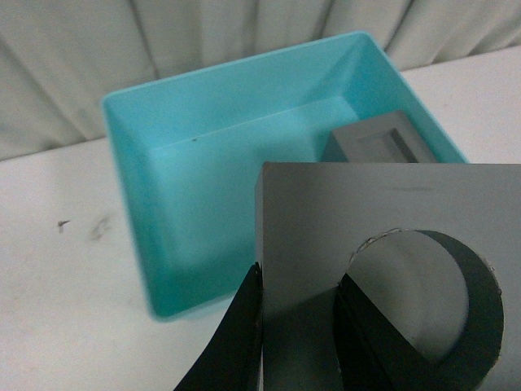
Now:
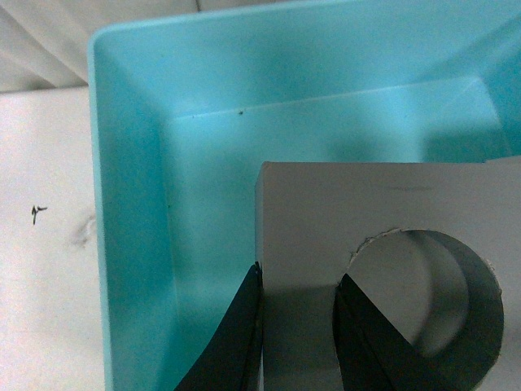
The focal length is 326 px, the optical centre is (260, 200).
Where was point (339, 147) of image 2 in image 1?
[261, 150]
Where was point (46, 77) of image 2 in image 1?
[59, 139]
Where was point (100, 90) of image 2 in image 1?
[110, 125]
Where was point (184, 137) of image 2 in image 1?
[159, 160]
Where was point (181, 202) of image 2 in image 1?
[162, 200]
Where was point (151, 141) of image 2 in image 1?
[138, 162]
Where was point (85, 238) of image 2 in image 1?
[99, 235]
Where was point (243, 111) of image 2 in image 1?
[196, 139]
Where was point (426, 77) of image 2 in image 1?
[308, 101]
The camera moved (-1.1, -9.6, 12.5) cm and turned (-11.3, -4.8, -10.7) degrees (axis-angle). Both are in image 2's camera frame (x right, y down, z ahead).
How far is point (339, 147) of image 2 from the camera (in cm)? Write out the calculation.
In image 1: (261, 150)
Lens distortion: small
Corrected for the turn = (261, 150) rotated by (11.3, 4.8, 10.7) degrees = (305, 85)
Parallax in y = 85 - 147 = -62 px
Pixels from centre = 85 - 200 = -115 px
Depth = (focal length * move down - pixels from centre * move ahead) / parallax = (326 * (-9.6) - (-115) * 12.5) / (-62) = (-3129.6 - (-1437.5)) / (-62) = -1692.1 / (-62) = 27.3 cm
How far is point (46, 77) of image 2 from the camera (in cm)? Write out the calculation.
In image 1: (59, 139)
Lens distortion: small
Corrected for the turn = (59, 139) rotated by (11.3, 4.8, 10.7) degrees = (104, 38)
Parallax in x = 104 - 46 = 58 px
Pixels from centre = 104 - 260 = -156 px
Depth = (focal length * move right - pixels from centre * move ahead) / parallax = (326 * (-1.1) - (-156) * 12.5) / 58 = (-358.6 - (-1950)) / 58 = 1591.4 / 58 = 27.4 cm
